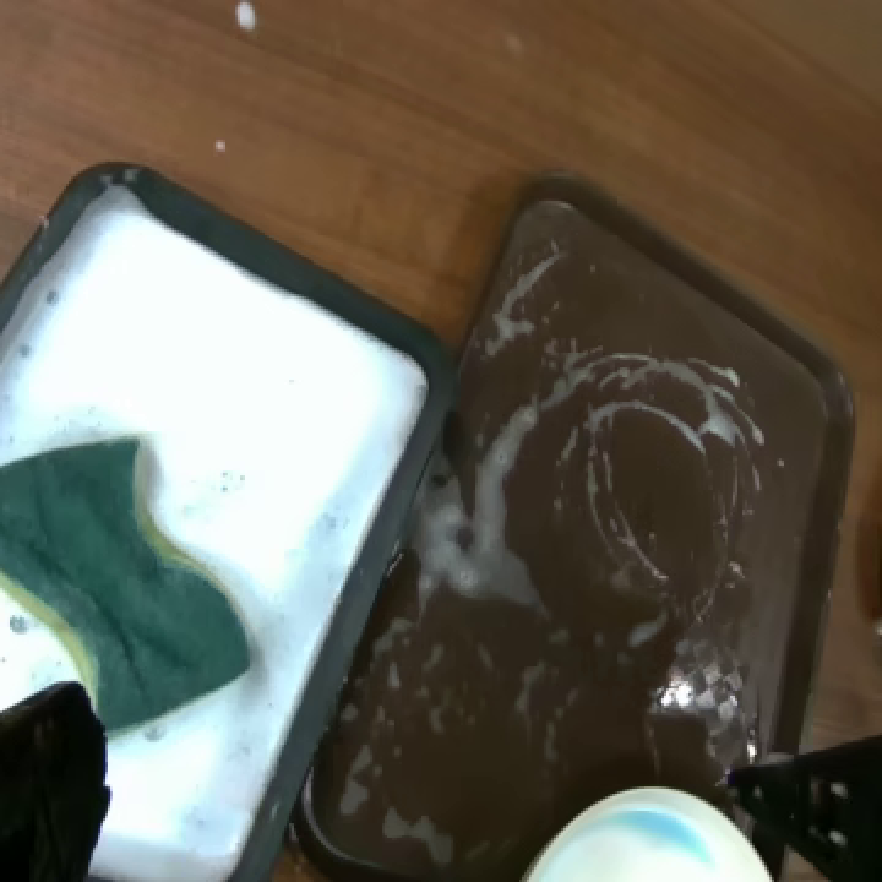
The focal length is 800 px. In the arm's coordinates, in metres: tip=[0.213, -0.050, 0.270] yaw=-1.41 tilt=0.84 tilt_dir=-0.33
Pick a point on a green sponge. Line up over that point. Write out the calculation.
Green sponge: at (77, 554)
Where the gripper would land: (202, 670)
Error right in the picture ≈ -0.049 m
Error up in the picture ≈ 0.042 m
Picture right, in the arm's axes = (cos(yaw), sin(yaw)) = (cos(-1.41), sin(-1.41)) = (0.160, -0.987)
Picture up, in the arm's axes = (-sin(yaw), cos(yaw)) = (0.987, 0.160)
Move = error right × picture right + error up × picture up = -0.049 × (0.160, -0.987) + 0.042 × (0.987, 0.160) = (0.034, 0.055) m
Target = tip + move = (0.213, -0.050) + (0.034, 0.055) = (0.247, 0.005) m
Length of the move = √(0.034² + 0.055²) = 0.065 m
Lined up before moving (within 0.02 m)? 0.065 ≥ 0.02, so no
